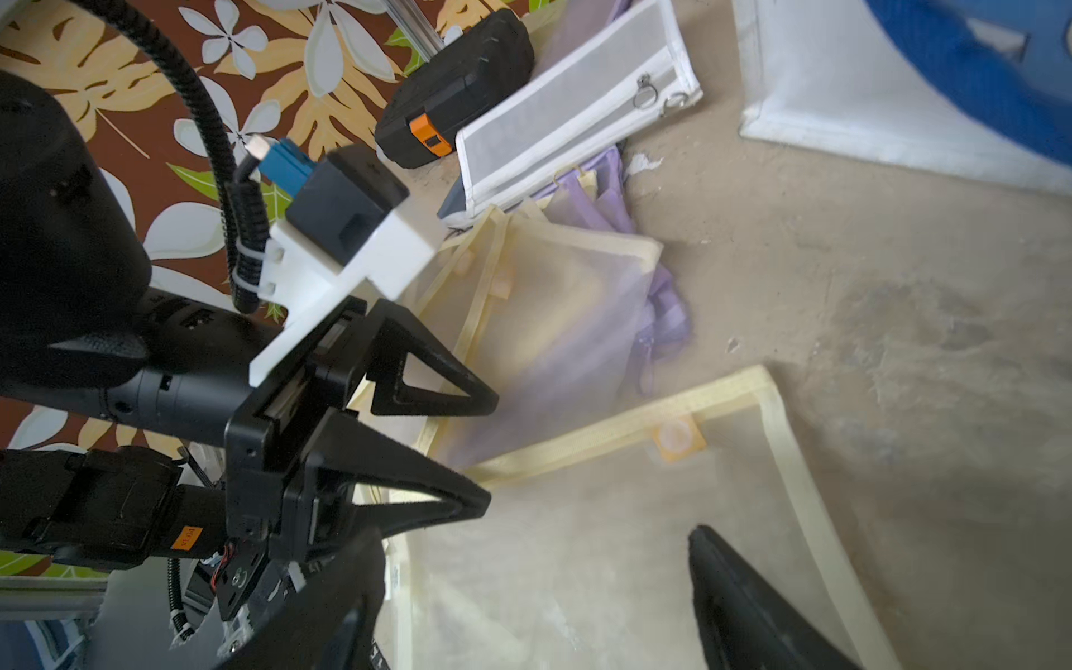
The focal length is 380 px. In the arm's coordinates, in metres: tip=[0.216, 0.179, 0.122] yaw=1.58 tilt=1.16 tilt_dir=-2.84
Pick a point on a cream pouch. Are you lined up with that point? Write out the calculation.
Cream pouch: pixel (637, 551)
Going straight down, the gripper lands at: (673, 578)
Error right in the picture: about -0.015 m
Error up in the picture: about 0.011 m
Picture right, in the arm's axes = (cos(yaw), sin(yaw)) = (cos(1.58), sin(1.58)) = (-0.009, 1.000)
Picture up, in the arm's axes = (-sin(yaw), cos(yaw)) = (-1.000, -0.009)
Move = error right * picture right + error up * picture up = -0.015 * (-0.009, 1.000) + 0.011 * (-1.000, -0.009) = (-0.011, -0.015) m
Target = tip + move = (0.216, 0.179) + (-0.011, -0.015) = (0.205, 0.164) m
Length of the move = sqrt((-0.011)^2 + (-0.015)^2) = 0.019 m
Lined up (within 0.02 m)? 0.019 < 0.02, so yes
